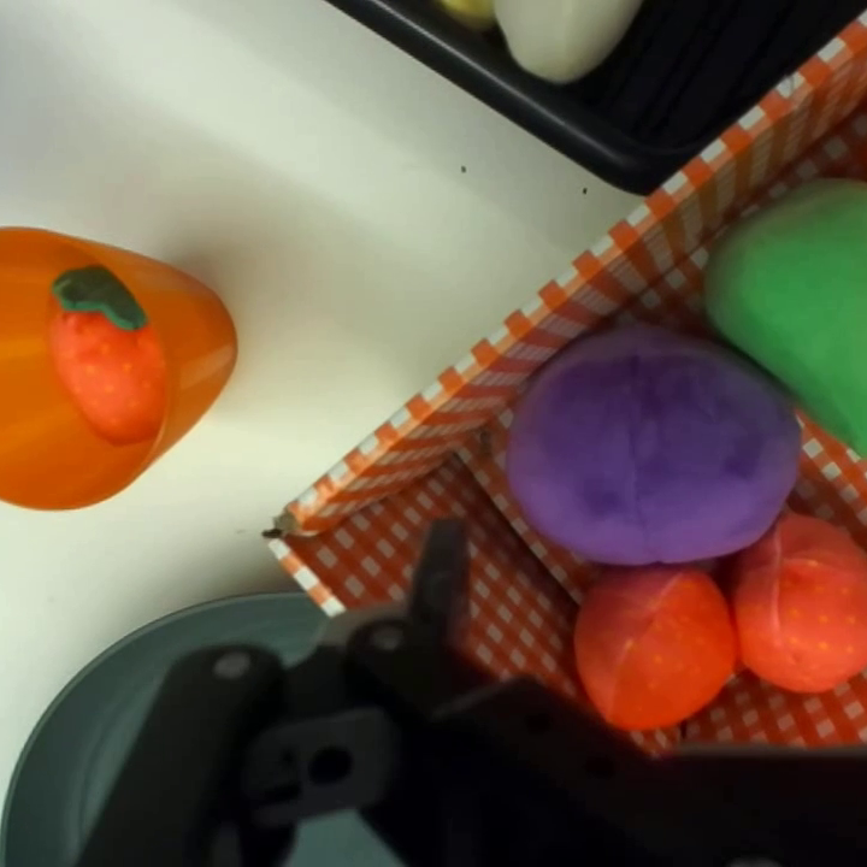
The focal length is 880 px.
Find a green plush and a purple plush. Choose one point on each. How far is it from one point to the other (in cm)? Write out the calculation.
Green plush: at (820, 263), depth ≈ 23.0 cm
Purple plush: at (654, 443), depth ≈ 24.3 cm
Offset in the image plane ≈ 6.3 cm
Depth offset = 24.3 - 23.0 = 1.3 cm
Distance = √(offset in the image plane² + depth offset²) = √(6.3² + 1.3²) = 6.4 cm
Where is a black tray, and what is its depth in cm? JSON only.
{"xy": [707, 52], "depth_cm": 28.4}
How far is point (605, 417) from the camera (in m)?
0.25
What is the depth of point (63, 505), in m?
0.26
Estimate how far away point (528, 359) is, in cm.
24.0
